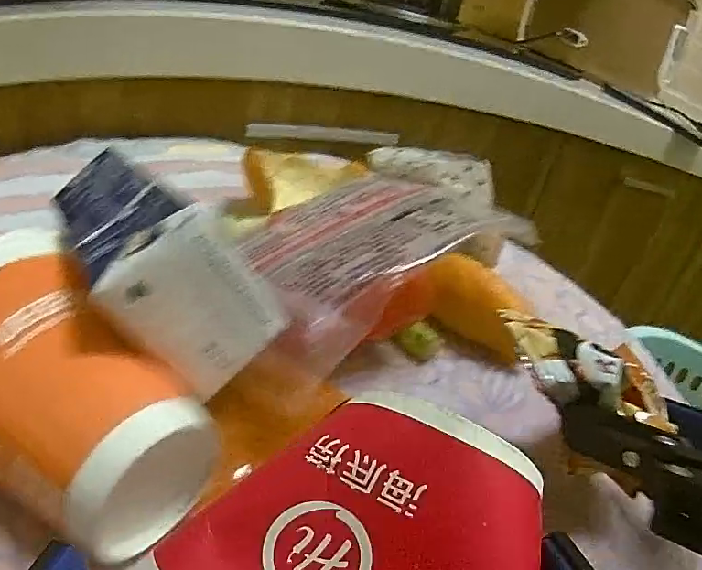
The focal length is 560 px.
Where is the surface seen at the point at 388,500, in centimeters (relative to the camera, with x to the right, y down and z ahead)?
(0.7, 3.7, 9.3)

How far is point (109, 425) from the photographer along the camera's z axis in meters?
0.134

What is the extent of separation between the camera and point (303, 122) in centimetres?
47.8

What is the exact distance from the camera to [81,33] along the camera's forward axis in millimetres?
342

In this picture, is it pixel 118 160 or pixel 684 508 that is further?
pixel 118 160

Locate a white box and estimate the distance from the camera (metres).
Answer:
[183, 306], 0.157 metres

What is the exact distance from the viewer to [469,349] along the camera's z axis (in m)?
0.295

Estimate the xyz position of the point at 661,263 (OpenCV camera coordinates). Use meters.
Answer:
(0.535, -0.058, 0.871)

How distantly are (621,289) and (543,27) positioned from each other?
1.487 ft

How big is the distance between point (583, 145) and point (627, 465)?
54.9cm

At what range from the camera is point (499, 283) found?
0.286 meters

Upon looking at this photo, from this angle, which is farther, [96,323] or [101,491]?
[96,323]

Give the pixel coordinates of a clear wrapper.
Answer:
[357, 241]

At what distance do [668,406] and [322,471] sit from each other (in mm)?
188

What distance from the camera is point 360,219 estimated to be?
244 mm

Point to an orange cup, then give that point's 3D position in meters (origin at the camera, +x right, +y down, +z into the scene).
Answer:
[37, 379], at (-0.090, 0.024, 0.143)

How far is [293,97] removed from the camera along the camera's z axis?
1.504ft

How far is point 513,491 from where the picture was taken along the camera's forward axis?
9.7 centimetres

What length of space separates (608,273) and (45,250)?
0.812 metres

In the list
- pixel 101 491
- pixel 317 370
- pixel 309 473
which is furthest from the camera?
pixel 317 370
